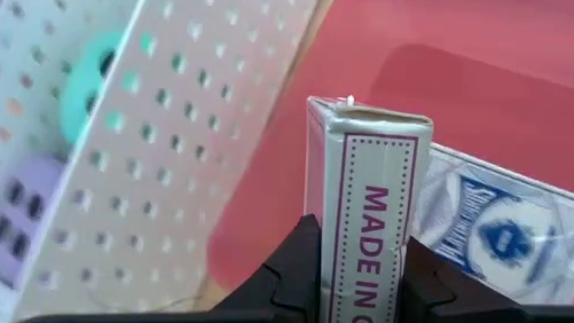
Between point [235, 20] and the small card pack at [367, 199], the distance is 185 millimetres.
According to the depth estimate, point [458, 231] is 180 millimetres from the camera.
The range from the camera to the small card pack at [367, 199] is 65 millimetres.
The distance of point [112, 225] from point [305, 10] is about 189 millimetres.
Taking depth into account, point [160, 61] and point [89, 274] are 113 millimetres apart.
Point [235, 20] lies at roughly 222 millimetres from the camera.
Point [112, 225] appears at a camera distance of 196 millimetres.
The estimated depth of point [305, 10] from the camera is 271 millimetres.
